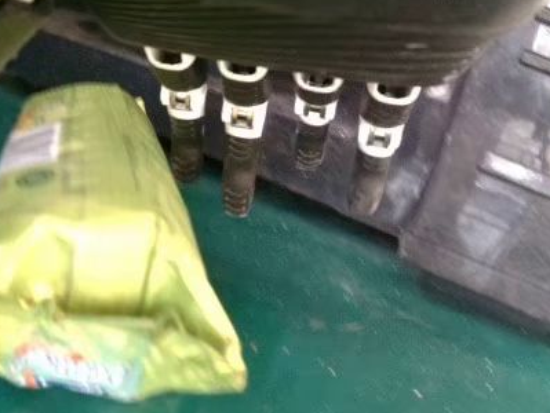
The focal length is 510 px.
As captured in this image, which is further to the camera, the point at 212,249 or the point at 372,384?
the point at 212,249

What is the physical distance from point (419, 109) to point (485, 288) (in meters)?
0.081

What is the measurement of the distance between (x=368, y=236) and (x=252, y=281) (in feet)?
0.303

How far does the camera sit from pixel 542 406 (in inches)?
5.72

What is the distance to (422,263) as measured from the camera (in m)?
0.196

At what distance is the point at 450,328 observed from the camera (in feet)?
0.597

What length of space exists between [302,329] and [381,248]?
95mm

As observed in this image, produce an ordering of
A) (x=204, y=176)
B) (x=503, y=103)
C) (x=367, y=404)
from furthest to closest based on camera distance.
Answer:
(x=204, y=176)
(x=503, y=103)
(x=367, y=404)

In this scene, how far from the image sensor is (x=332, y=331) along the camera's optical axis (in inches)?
6.26

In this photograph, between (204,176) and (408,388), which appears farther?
(204,176)

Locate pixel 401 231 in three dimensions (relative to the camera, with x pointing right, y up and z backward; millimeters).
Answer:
(57, -12, -224)

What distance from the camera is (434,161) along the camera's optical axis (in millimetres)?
192

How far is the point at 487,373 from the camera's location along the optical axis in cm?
15.8

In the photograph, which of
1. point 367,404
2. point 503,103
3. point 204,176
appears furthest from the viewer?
point 204,176

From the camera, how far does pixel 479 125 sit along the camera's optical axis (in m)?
0.177

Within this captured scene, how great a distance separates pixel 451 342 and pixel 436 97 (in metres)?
0.103

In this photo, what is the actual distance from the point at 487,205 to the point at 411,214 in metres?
0.041

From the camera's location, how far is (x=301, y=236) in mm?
224

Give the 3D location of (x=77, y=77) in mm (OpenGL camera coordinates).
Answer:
(-115, 74, -273)

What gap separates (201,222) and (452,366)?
11.4 centimetres

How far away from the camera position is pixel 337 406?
0.126 metres

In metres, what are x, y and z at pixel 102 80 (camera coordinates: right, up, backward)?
(-0.096, 0.070, -0.266)

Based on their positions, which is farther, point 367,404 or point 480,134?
point 480,134
